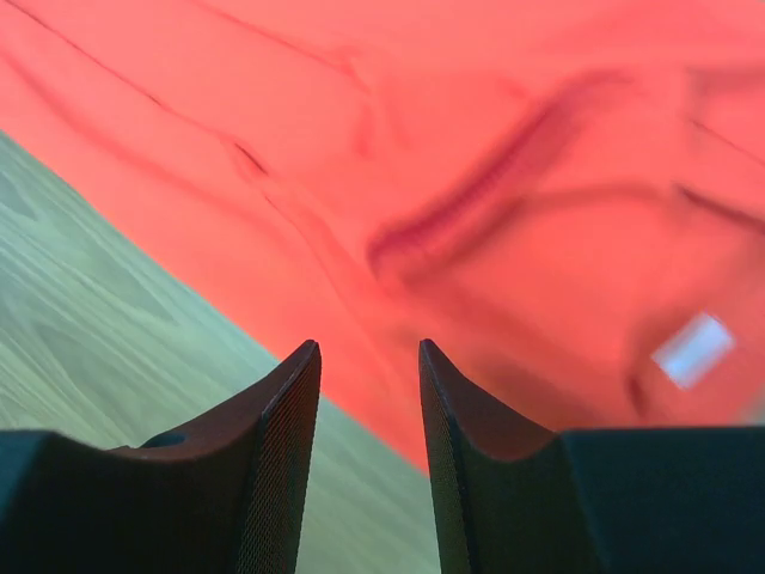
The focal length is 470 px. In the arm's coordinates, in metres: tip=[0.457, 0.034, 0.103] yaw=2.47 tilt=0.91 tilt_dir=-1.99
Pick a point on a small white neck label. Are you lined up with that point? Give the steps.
Small white neck label: at (693, 349)
Going straight down, the gripper lands at: (426, 330)
Gap right in the image ≈ 0.111 m
Gap up in the image ≈ -0.006 m
Image right, in the arm's axes = (cos(yaw), sin(yaw)) = (cos(2.47), sin(2.47)) = (-0.783, 0.622)
Image up, in the arm's axes = (-sin(yaw), cos(yaw)) = (-0.622, -0.783)
Move = gap right × image right + gap up × image up = 0.111 × (-0.783, 0.622) + (-0.006) × (-0.622, -0.783) = (-0.083, 0.074) m
Goal = tip + move = (0.457, 0.034) + (-0.083, 0.074) = (0.374, 0.108) m
Length of the move = √((-0.083)² + 0.074²) = 0.111 m
Lined up (within 0.02 m)? 0.111 ≥ 0.02, so no
